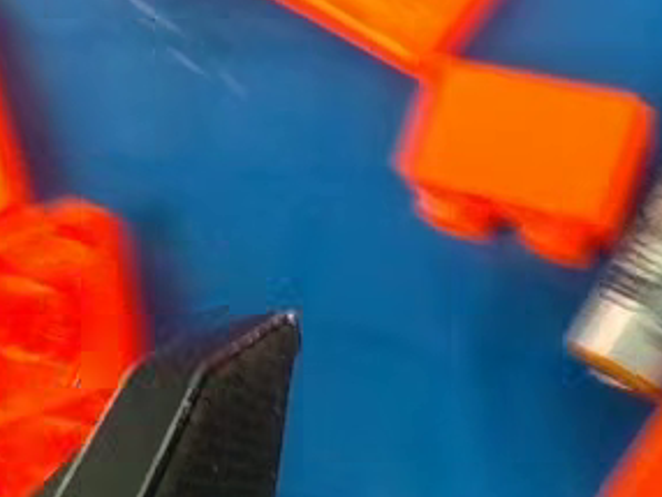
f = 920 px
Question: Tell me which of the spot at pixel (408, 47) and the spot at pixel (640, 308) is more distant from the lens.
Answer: spot at pixel (408, 47)

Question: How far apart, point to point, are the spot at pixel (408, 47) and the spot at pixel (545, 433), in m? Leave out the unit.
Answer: 0.063

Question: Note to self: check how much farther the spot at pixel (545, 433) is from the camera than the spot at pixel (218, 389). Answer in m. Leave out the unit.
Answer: 0.050

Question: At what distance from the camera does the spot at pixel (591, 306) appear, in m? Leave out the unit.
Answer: 0.130

